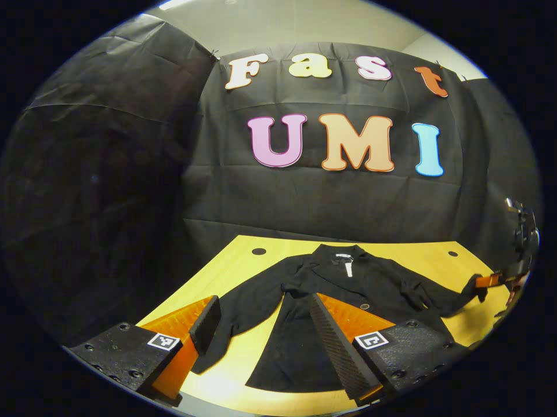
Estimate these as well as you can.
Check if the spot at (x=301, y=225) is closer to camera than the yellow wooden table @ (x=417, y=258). No.
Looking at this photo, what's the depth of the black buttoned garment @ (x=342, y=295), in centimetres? Its depth is about 38.5 centimetres.
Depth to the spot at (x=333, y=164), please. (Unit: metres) About 0.783 metres.
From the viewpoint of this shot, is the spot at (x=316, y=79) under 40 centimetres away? No.
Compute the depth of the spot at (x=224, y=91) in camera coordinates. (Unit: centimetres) Depth: 83.3 centimetres.
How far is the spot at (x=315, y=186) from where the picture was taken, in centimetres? That's 83.3 centimetres.
